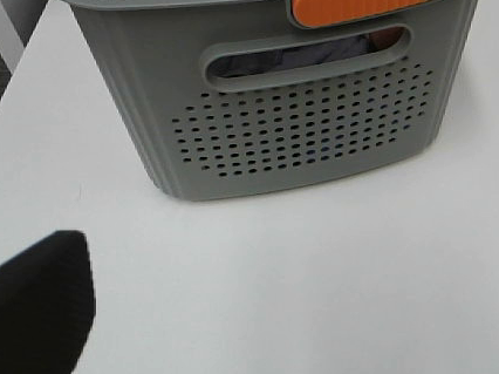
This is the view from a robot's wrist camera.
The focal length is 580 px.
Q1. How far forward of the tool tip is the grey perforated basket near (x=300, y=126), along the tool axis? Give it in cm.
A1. 24.2 centimeters

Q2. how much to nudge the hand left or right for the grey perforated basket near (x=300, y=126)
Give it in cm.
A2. 0.9 centimeters to the left

